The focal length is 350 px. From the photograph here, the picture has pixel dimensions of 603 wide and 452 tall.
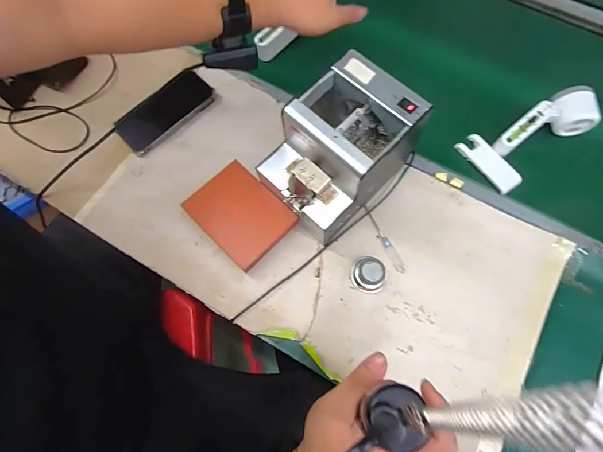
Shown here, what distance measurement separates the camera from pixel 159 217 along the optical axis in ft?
1.719

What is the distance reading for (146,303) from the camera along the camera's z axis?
1.887 feet

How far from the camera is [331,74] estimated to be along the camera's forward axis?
0.416 m

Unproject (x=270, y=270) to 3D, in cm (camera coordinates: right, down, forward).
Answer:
(-4.4, 6.2, 48.2)

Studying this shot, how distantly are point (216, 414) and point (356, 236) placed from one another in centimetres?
32.0

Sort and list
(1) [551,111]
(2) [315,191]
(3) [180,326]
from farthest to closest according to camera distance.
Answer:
(3) [180,326] > (1) [551,111] > (2) [315,191]

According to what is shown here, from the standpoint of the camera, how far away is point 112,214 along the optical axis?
1.720 feet

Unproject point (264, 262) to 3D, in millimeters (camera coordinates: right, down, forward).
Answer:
(-52, 52, 488)

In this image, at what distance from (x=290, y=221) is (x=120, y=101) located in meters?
0.400

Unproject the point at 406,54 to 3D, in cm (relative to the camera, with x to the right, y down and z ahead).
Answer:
(19.3, -31.7, 63.7)

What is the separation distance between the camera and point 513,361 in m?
0.442

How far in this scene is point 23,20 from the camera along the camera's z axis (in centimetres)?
29.1

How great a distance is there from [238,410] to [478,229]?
1.413 ft

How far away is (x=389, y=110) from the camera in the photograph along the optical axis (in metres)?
0.393

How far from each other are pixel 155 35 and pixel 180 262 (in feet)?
0.934

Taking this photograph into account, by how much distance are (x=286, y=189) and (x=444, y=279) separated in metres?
0.250

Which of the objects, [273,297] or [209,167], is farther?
[209,167]

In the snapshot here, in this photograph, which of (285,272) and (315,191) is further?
(285,272)

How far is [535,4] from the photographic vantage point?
647 mm

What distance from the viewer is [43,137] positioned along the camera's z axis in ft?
1.889

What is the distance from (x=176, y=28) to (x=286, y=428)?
0.515 m

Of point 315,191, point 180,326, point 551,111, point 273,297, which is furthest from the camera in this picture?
point 180,326
